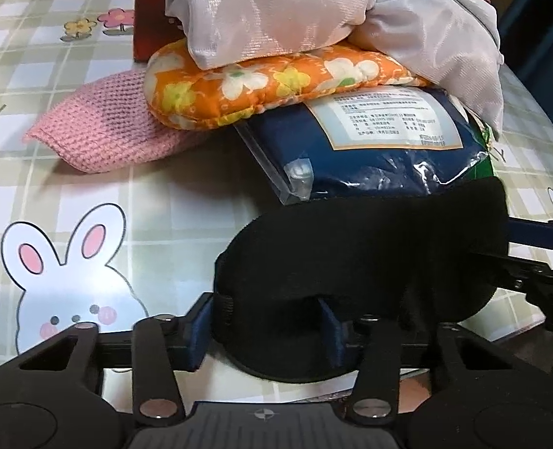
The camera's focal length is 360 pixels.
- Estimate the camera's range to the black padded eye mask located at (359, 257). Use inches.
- ~6.2 in.
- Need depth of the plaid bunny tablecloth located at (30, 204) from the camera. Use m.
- ~0.171 m.
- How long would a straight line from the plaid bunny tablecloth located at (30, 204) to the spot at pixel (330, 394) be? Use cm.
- ~19.3 cm.
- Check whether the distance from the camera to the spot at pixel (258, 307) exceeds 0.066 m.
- Yes.
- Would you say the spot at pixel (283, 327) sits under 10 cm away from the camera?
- No.
